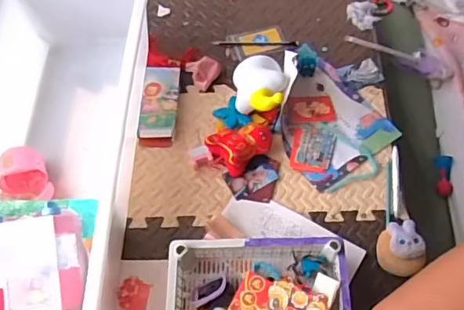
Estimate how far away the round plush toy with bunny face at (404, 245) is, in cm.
81.4
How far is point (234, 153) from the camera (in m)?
0.879
